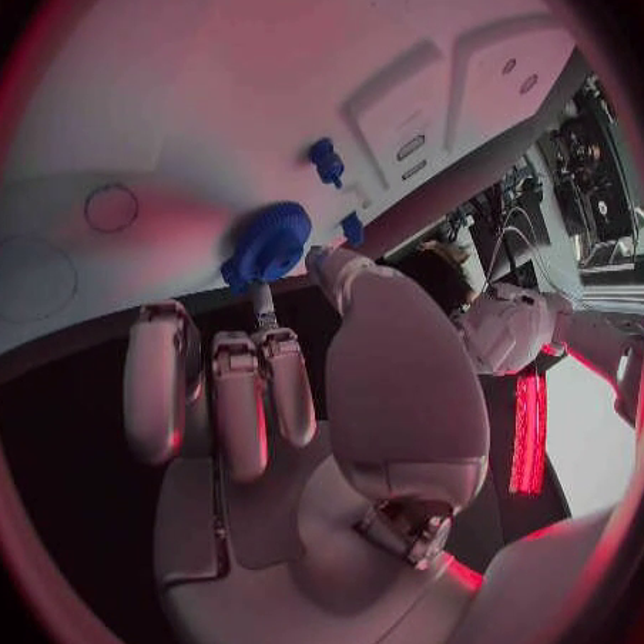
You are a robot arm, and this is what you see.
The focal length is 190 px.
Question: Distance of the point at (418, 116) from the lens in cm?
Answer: 7.9

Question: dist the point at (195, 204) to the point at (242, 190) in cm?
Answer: 2.5

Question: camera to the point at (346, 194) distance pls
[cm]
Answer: 14.6

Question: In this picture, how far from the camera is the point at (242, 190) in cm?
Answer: 8.7

